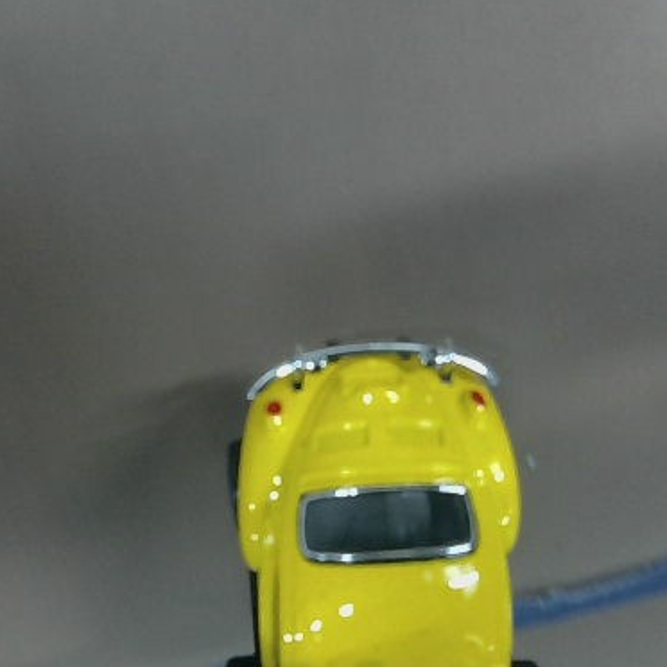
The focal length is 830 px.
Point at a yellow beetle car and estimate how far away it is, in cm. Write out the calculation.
Position in the image: (379, 497)
Edge pixels: (257, 589), (510, 589)
Apparent span = 510 − 257 = 253 px
Real span ≈ 4.0 cm
Distance from the camera = focal length × real span ÷ apparent span = 830 × 4.0 ÷ 253 = 13.1 cm
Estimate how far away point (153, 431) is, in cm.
17.9
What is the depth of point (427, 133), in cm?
15.7
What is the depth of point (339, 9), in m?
0.146
